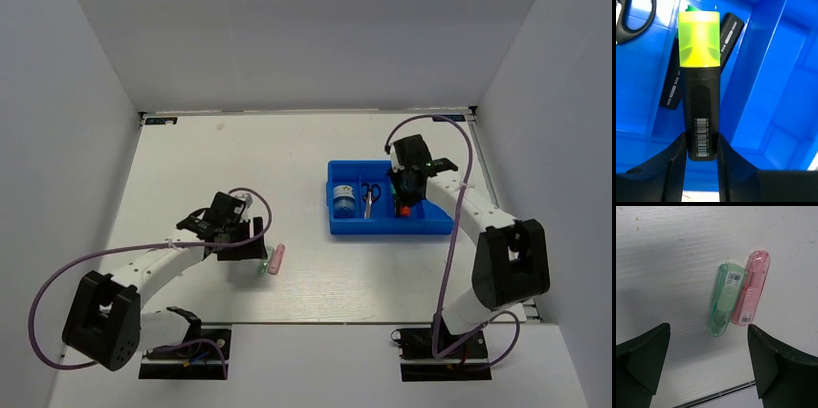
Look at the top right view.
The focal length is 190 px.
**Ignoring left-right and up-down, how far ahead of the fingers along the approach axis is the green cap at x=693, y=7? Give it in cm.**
Approximately 10.9 centimeters.

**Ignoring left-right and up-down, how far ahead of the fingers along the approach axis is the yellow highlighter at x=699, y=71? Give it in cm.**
Approximately 1.2 centimeters.

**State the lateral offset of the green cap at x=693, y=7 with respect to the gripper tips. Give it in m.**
0.011 meters to the left to line up with the green cap at x=693, y=7.

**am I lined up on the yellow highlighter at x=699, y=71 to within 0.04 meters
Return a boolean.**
false

